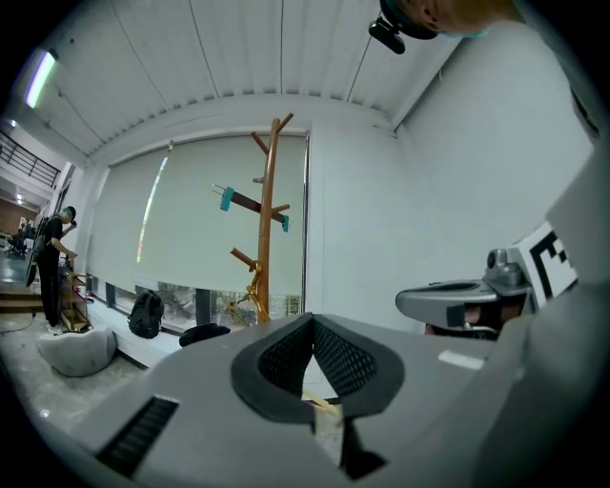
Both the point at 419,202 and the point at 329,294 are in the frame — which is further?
the point at 419,202

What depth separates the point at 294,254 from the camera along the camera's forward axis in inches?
45.51

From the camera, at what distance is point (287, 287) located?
1.11m

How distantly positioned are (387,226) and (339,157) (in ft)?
2.31

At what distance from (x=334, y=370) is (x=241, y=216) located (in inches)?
49.70

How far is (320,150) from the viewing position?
1.12 meters

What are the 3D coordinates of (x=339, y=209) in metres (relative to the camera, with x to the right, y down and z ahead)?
(0.247, -0.247, 1.030)

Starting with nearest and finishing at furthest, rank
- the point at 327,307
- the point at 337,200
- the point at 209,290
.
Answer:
1. the point at 327,307
2. the point at 337,200
3. the point at 209,290

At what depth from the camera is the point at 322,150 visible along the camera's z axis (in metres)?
1.12

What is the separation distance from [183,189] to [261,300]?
5.051 feet

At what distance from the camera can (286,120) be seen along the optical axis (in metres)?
0.43

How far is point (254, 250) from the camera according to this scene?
1.12m

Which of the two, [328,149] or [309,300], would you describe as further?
[328,149]

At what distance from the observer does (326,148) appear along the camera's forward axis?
3.703 feet

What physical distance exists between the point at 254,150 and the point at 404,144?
5.225 feet

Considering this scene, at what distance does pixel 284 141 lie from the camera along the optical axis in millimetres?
1344

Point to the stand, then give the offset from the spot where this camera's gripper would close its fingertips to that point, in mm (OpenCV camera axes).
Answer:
(267, 220), offset (-119, -117, 292)

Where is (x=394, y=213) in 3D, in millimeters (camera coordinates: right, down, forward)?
(729, -247, 1075)
